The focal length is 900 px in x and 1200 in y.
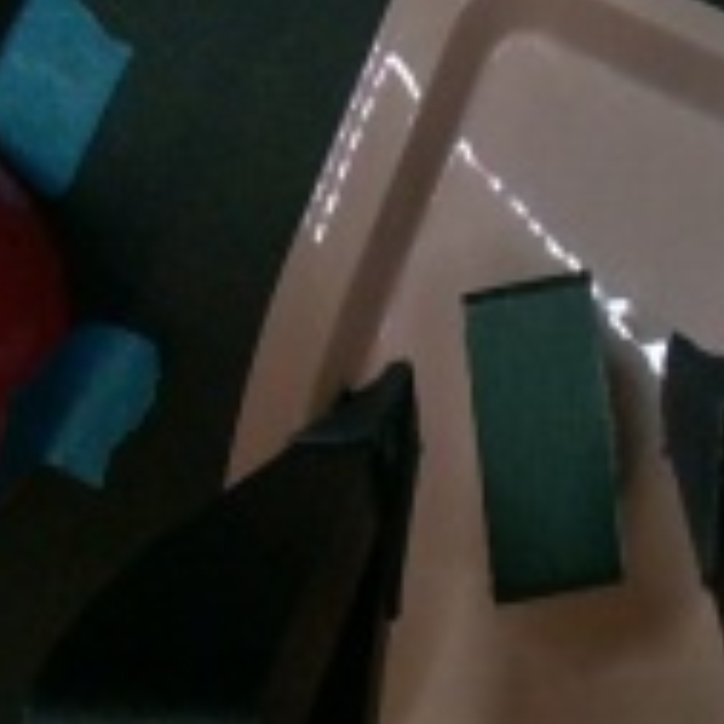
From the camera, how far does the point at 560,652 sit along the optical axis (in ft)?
0.580

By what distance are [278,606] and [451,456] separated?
101 mm

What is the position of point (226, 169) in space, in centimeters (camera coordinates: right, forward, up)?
(-2.8, 19.3, 3.0)

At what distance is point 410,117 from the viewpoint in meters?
0.174

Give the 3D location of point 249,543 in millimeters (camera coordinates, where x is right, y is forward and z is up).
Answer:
(-11, 94, -14)

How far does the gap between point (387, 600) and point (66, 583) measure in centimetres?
9.3

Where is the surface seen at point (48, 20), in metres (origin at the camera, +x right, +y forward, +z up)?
(-0.066, 0.200, 0.055)

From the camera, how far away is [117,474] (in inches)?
7.63

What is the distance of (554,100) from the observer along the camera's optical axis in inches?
7.04

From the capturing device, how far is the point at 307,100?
0.625 ft

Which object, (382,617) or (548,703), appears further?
(548,703)

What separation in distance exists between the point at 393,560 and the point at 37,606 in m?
0.096

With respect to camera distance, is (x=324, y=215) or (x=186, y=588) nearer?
(x=186, y=588)

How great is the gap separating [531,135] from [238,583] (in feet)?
0.378

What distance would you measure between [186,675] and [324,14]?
136mm

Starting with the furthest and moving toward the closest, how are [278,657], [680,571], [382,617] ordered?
[680,571], [382,617], [278,657]

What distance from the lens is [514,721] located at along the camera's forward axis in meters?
0.178

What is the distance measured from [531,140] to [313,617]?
114mm

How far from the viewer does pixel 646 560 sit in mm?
174

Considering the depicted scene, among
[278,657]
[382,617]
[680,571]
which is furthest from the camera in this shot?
[680,571]

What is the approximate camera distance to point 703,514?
0.405 ft

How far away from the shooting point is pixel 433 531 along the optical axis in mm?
182

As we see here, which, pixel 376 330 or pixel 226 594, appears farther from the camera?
pixel 376 330
